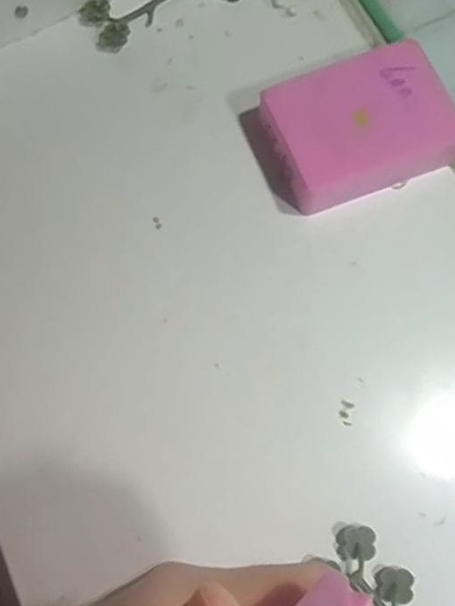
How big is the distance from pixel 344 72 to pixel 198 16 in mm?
88

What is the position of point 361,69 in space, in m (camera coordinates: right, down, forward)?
(0.060, -0.104, 0.288)

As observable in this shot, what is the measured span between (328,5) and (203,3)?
2.53 inches

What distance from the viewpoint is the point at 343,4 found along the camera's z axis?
331mm

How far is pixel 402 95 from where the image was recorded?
283 mm

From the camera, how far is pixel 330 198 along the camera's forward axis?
0.911 ft

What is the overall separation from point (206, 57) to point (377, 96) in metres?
0.089

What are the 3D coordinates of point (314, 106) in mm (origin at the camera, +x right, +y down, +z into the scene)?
(39, -87, 284)

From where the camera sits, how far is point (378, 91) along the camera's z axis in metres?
0.284

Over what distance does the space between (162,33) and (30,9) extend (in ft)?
0.215

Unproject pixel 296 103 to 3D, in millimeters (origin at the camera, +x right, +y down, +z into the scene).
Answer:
(31, -89, 284)

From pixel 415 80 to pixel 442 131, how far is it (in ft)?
0.091

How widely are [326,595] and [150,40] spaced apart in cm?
27.9

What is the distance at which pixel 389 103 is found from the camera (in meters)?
0.282

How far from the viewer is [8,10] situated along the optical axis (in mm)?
301

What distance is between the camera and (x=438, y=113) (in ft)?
0.917

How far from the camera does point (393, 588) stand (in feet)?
0.735

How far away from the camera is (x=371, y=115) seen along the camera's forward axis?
0.920ft
